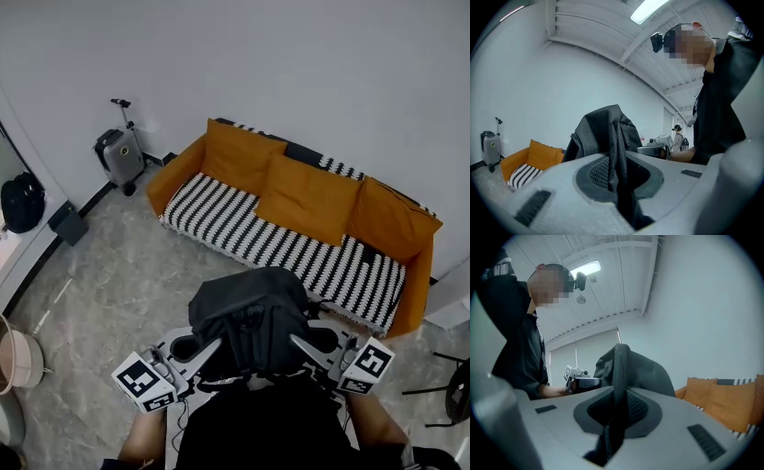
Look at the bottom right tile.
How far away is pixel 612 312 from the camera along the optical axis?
77.34 inches

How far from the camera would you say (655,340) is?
1.763 metres

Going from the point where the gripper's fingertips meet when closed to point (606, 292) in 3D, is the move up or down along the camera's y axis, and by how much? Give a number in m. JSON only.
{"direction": "up", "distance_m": 1.397}

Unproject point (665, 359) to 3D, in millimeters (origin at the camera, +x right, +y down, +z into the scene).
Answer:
(1210, 219, 1559)

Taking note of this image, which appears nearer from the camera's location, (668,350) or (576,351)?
(668,350)

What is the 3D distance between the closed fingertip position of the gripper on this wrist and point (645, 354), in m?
1.750

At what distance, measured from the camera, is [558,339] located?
7.278 feet

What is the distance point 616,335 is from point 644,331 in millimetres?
856

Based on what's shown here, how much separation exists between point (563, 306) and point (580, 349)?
1386mm

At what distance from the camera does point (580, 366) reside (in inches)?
81.15

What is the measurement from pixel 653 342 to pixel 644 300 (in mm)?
1111

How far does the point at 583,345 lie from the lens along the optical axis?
223.3cm

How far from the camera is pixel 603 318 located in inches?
82.33

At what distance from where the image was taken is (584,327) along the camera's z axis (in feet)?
6.961

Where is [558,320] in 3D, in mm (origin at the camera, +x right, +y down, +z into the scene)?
(-1781, -929, 1617)

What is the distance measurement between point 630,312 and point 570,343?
7.928 ft

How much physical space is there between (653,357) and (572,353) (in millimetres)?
2615

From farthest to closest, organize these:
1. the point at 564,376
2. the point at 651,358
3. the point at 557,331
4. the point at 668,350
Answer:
the point at 557,331 > the point at 651,358 > the point at 668,350 > the point at 564,376

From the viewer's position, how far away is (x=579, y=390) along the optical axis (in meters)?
0.234

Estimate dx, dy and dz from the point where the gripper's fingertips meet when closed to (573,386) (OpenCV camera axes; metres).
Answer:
(-0.172, 0.087, 0.124)

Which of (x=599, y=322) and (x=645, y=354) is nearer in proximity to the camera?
(x=645, y=354)

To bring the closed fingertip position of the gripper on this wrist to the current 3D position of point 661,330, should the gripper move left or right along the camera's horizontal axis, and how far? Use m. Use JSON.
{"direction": "right", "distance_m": 1.051}

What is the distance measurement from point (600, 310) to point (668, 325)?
5.727 feet

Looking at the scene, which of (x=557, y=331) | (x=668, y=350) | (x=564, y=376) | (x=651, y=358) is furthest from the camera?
(x=557, y=331)

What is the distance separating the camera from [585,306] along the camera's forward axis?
1522mm

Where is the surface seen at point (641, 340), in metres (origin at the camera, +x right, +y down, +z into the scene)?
(0.620, -0.289, 1.818)

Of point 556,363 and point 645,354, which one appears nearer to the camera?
point 645,354
